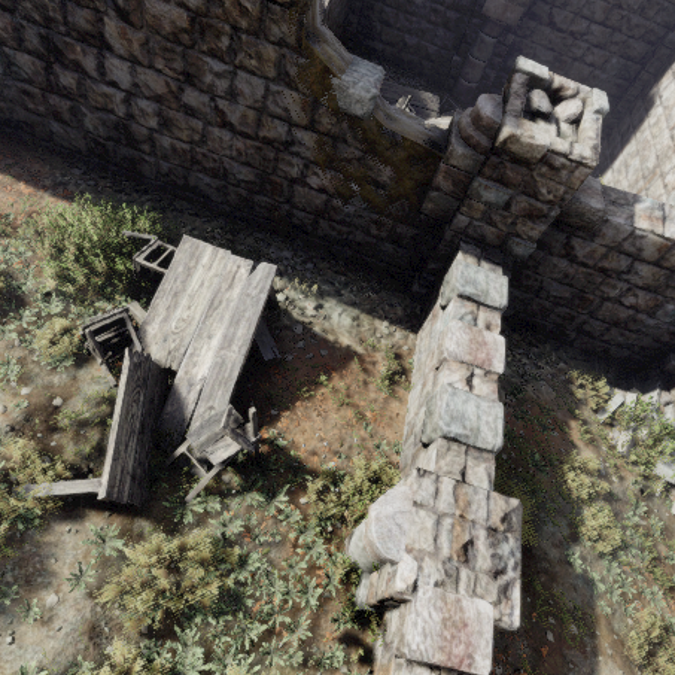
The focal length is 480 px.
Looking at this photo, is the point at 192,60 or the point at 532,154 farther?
the point at 192,60

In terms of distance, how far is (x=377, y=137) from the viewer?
23.0ft

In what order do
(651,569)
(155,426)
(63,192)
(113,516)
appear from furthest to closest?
(63,192) → (651,569) → (155,426) → (113,516)

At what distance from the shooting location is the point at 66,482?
5198 mm

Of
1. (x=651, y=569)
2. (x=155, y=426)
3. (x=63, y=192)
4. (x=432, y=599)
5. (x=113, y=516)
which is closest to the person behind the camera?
(x=432, y=599)

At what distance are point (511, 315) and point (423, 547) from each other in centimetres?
558

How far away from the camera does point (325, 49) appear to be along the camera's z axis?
638cm

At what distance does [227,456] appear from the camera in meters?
5.49

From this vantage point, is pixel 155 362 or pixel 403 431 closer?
pixel 155 362

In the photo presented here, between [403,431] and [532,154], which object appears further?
[403,431]

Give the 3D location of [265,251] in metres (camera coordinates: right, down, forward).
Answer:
(-1.22, -1.48, 8.57)

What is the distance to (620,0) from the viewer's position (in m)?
12.5

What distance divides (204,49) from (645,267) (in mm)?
7240

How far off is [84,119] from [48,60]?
85 cm

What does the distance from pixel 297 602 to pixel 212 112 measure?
6763 mm

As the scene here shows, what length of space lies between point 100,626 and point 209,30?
7040mm

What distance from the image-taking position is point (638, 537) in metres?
6.87

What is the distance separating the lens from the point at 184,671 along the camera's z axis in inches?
179

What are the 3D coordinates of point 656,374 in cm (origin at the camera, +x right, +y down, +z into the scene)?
(615, 73, 878)

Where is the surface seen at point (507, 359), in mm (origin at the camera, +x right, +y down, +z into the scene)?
(3100, 428, 8459)

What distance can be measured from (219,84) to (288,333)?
3.60 metres

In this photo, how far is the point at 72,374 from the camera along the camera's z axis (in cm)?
624

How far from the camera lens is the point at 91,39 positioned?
7.00 meters
